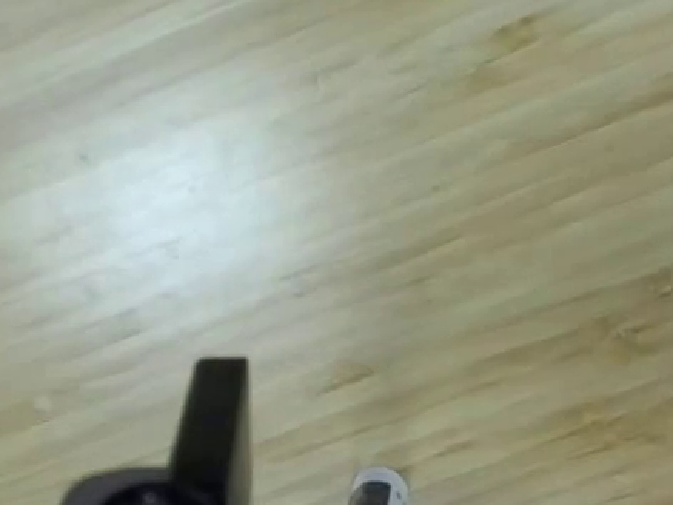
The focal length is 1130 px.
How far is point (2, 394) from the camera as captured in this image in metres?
0.36

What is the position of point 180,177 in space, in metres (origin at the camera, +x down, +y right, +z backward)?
(-0.023, -0.048, -0.349)

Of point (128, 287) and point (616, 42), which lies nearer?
point (616, 42)

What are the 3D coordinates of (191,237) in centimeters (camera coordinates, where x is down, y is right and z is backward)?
(-0.4, -4.5, -35.0)

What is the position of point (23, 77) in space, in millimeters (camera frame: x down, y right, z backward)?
(-54, -97, -352)

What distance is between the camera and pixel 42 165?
1.159ft

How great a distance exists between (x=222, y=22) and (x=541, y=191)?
0.11 meters

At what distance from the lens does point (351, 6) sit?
338 mm

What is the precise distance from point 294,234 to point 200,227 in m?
0.03

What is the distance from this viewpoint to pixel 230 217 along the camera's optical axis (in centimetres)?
34.8

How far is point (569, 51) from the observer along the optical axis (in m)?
0.33

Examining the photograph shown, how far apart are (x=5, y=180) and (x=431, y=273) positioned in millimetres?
136

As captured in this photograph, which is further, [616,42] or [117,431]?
[117,431]

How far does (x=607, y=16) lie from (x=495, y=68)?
0.04 metres

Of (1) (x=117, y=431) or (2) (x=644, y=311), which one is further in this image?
(1) (x=117, y=431)

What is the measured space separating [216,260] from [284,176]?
0.03 metres

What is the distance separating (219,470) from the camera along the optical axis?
0.13 meters

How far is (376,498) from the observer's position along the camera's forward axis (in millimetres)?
322

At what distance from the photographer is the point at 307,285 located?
34.7 centimetres

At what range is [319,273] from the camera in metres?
0.35

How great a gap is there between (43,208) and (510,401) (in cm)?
15.7
